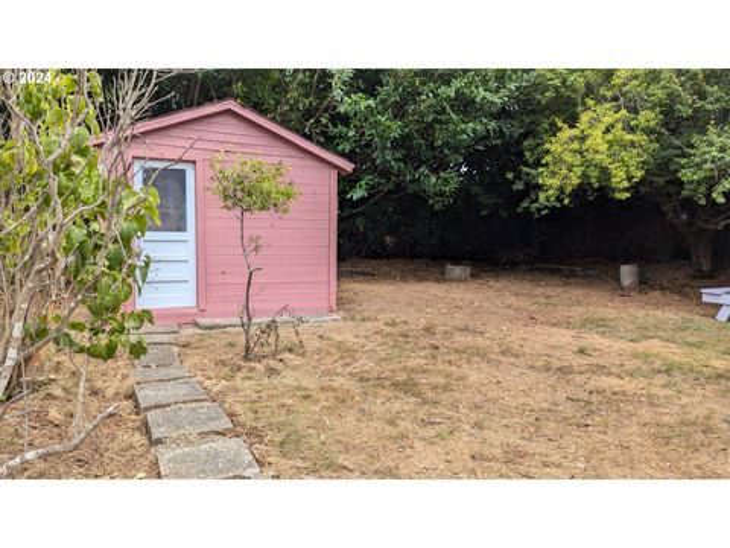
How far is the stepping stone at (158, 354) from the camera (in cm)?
457.0
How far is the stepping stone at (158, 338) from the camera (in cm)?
521.7
